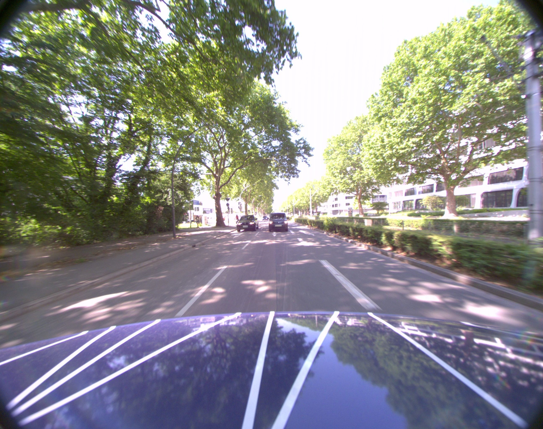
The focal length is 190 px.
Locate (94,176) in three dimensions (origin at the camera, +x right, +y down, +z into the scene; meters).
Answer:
(-10.79, -2.45, 11.53)

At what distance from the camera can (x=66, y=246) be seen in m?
10.1

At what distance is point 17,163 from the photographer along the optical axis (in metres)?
7.50

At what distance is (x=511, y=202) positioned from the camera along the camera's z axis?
3292 cm

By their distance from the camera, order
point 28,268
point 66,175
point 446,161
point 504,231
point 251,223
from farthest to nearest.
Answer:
point 446,161 → point 251,223 → point 66,175 → point 504,231 → point 28,268

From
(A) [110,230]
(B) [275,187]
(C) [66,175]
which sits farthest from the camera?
(B) [275,187]

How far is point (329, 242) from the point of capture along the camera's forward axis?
35.0ft

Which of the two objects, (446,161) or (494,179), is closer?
(446,161)

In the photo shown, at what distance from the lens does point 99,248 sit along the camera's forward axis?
34.5ft

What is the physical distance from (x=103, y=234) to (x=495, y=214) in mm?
40053

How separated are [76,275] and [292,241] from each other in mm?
9123

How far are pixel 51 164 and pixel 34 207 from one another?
6.91 ft

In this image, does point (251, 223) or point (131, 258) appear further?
point (251, 223)

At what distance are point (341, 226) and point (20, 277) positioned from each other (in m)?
13.9

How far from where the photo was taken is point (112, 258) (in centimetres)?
770

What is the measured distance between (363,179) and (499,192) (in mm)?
23013

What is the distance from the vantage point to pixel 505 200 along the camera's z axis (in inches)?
1343

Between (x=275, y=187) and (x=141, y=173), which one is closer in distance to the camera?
(x=141, y=173)

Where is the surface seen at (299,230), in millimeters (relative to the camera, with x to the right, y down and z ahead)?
(2566, 1358, 18251)

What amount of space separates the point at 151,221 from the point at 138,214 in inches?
69.7

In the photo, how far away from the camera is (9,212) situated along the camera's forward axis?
804 centimetres

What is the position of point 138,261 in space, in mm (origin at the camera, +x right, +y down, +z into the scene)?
(-5172, 1719, 7367)

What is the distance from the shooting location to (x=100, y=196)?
443 inches
